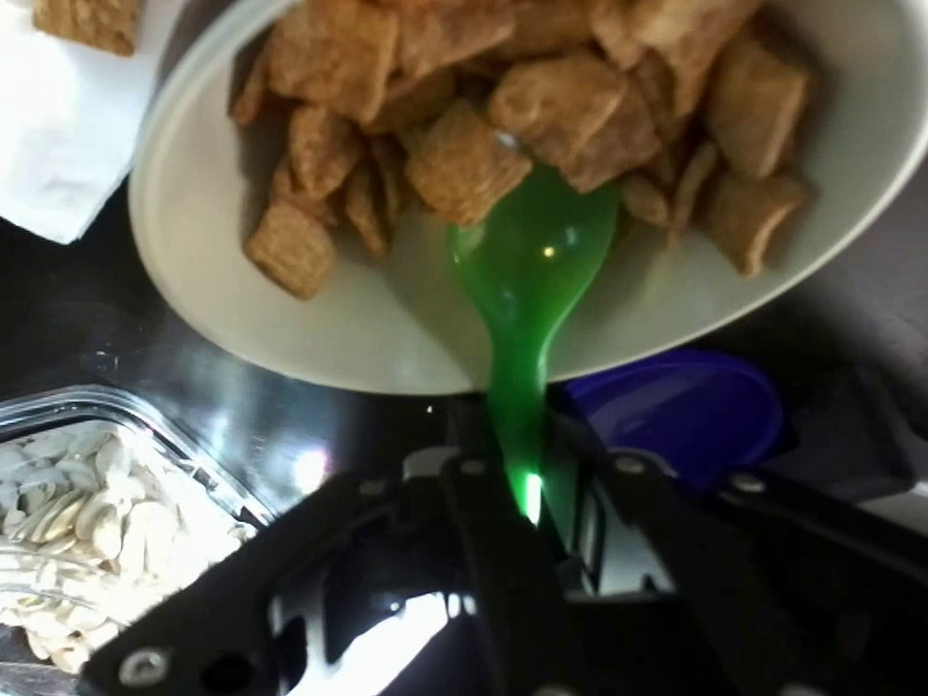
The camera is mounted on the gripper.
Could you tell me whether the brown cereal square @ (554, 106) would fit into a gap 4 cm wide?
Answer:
Yes.
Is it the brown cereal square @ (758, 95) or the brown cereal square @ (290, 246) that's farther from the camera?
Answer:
The brown cereal square @ (290, 246).
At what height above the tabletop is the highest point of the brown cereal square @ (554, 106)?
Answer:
Roughly 5.4 cm.
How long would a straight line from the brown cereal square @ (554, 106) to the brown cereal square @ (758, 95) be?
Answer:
Roughly 3.0 cm.
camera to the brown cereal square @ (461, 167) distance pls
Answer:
Roughly 12.6 cm.
